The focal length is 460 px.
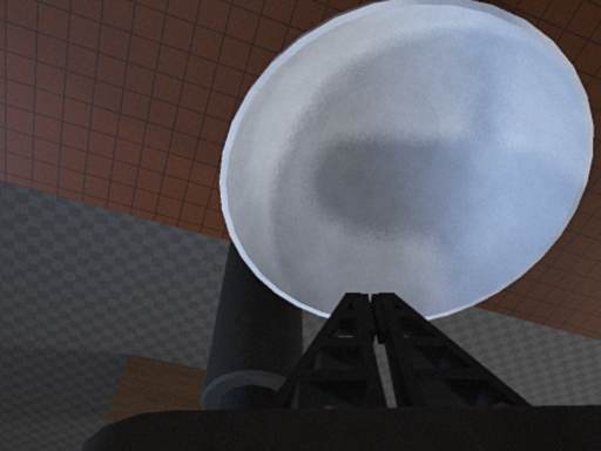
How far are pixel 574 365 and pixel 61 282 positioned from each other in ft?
5.032

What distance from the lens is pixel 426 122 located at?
27.4 centimetres

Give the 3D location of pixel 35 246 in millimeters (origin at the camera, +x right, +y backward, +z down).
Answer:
(-661, -1156, 51)

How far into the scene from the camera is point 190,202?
30.7 centimetres

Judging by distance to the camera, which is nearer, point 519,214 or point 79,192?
point 519,214

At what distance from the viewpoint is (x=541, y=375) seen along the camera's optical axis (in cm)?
147.2

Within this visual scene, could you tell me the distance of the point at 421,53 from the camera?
24.4 cm

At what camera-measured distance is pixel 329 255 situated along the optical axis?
29.6 centimetres

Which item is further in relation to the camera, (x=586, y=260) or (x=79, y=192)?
(x=586, y=260)

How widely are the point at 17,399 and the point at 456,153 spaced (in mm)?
1692

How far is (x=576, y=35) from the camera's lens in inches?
9.93

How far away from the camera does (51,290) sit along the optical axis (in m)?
1.239

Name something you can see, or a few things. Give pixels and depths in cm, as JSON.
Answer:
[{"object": "bowl", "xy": [406, 156], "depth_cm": 28.7}]

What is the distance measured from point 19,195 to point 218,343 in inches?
35.20

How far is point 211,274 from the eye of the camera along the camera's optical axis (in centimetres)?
121.7

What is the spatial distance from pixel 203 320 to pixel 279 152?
1117 mm

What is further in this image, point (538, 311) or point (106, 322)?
point (106, 322)

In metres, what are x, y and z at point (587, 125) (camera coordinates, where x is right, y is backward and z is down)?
(0.128, -0.207, -0.045)
